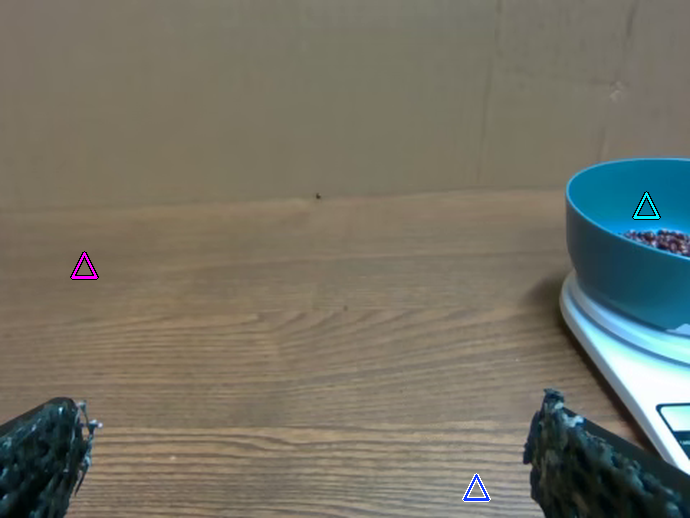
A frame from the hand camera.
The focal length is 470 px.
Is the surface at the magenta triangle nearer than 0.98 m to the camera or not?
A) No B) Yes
B) Yes
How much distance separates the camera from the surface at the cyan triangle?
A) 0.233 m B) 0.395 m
B) 0.395 m
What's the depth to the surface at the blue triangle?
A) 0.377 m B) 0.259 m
B) 0.259 m
